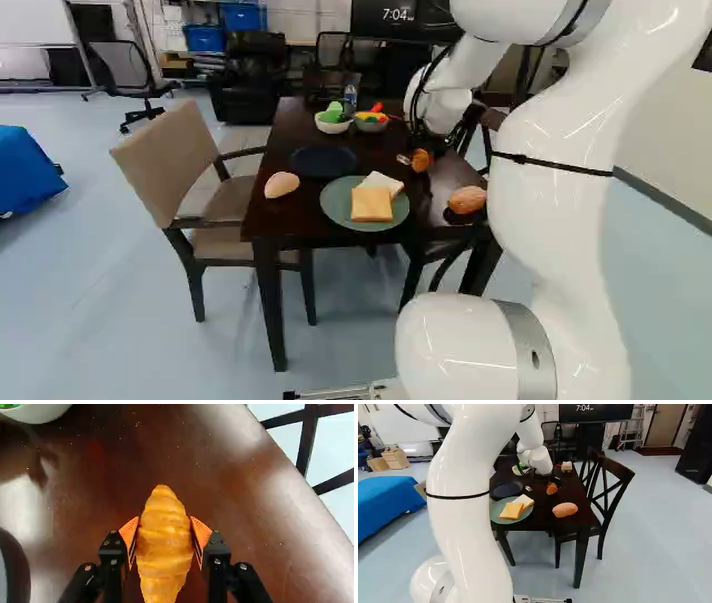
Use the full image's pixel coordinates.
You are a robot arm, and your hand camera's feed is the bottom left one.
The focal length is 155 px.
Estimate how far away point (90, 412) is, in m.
0.30
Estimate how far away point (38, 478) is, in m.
0.27
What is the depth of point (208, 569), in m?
0.12
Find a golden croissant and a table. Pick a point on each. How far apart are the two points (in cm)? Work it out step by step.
Golden croissant: pixel (162, 565), depth ≈ 15.4 cm
Table: pixel (261, 551), depth ≈ 19.8 cm
Difference across the image ≈ 12.7 cm
Depth difference = 19.8 − 15.4 = 4.4 cm
Straight-line distance = √(difference across the image² + depth difference²) = √(12.7² + 4.4²) = 13.4 cm
